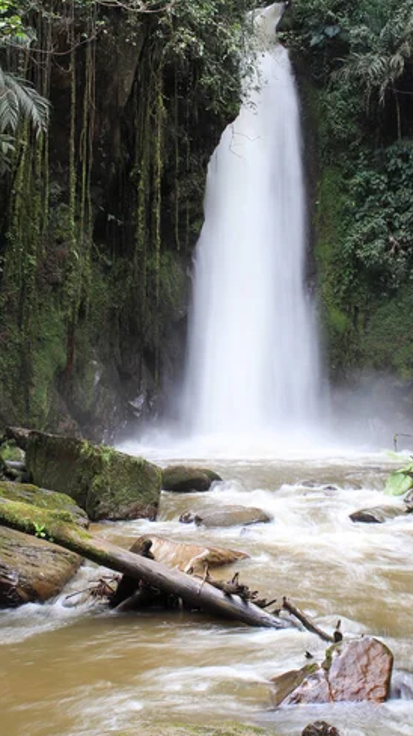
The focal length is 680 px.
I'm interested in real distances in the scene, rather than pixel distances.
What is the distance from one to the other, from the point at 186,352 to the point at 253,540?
9.41 meters

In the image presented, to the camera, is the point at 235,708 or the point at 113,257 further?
the point at 113,257

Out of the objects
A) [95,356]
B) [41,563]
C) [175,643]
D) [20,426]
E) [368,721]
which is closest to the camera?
[368,721]

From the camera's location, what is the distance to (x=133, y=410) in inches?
561

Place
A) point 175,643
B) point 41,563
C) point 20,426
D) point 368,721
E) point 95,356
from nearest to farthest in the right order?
point 368,721 → point 175,643 → point 41,563 → point 20,426 → point 95,356

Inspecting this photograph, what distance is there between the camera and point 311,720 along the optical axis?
311cm

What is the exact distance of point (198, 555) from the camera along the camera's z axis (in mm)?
5407

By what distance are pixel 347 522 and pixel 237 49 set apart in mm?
9798

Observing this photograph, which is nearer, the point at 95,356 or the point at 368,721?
the point at 368,721

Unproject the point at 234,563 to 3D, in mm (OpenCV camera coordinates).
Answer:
(239, 1670, 5837)

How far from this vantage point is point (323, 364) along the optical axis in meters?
16.0

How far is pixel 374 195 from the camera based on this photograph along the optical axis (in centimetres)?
1579

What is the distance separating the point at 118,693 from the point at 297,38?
1789cm

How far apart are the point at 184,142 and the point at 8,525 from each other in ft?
37.6

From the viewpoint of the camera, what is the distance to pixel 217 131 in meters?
15.0

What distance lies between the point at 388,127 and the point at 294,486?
10.6 metres

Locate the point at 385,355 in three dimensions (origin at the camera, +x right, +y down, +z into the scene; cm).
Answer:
(404, -29, 1526)

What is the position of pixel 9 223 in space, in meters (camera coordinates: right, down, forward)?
(-3.18, -2.33, 10.94)

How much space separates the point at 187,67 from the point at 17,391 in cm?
725

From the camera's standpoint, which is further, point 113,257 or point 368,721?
point 113,257

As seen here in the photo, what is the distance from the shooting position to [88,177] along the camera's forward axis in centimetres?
1207

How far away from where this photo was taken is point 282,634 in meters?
4.19

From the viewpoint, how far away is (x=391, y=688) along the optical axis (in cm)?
340
